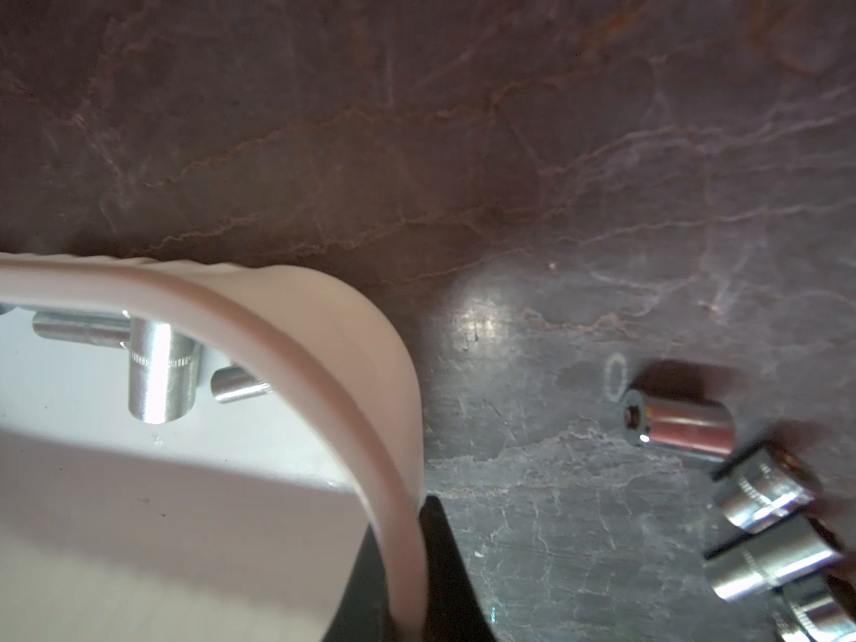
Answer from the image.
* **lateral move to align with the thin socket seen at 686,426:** 3.3 inches to the right
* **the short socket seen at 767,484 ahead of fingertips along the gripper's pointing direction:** 0.8 inches
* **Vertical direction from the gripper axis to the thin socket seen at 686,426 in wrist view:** Up
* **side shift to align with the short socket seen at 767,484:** 4.6 inches to the right
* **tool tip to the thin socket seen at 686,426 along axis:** 0.8 inches
